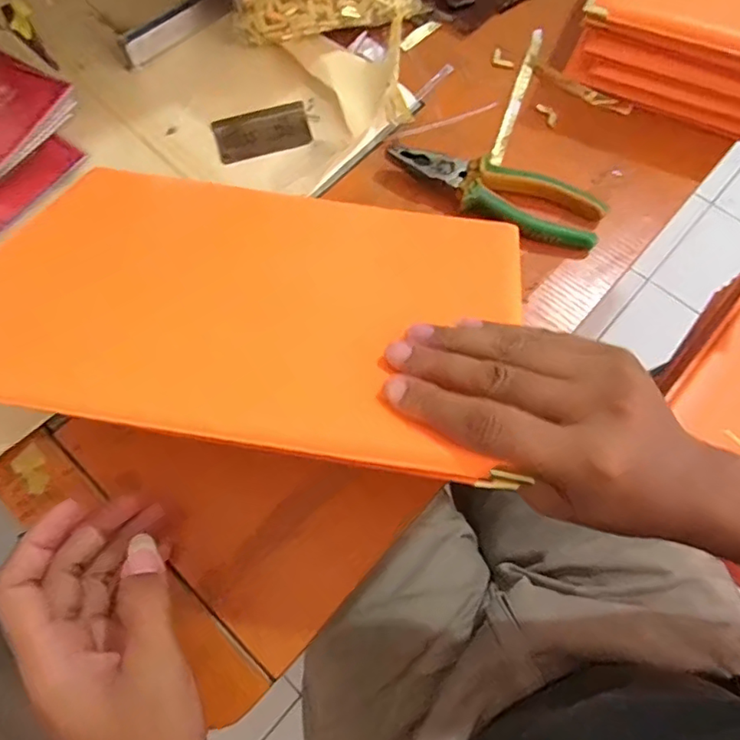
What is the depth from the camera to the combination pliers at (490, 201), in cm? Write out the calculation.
Edge pixels: (386, 151), (604, 214)
True span parallel to the image plane: about 18.1 cm
Span in the image = sqrt((604 - 386)^2 + (214 - 151)^2) = 227 px
Focal length: about 540 px
Depth = focal length * true span / span in the image = 540 * 18.1 / 227 = 43.1 cm
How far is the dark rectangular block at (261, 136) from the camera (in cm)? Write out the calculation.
Edge pixels: (216, 144), (308, 121)
True span parallel to the image plane: about 8.2 cm
Span in the image = sqrt((308 - 216)^2 + (144 - 121)^2) = 95 px
Depth = focal length * true span / span in the image = 540 * 8.2 / 95 = 46.6 cm
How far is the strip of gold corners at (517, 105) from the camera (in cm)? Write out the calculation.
Edge pixels: (540, 29), (494, 165)
True span parallel to the image plane: about 12.8 cm
Span in the image = sqrt((540 - 494)^2 + (165 - 29)^2) = 144 px
Depth = focal length * true span / span in the image = 540 * 12.8 / 144 = 48.0 cm
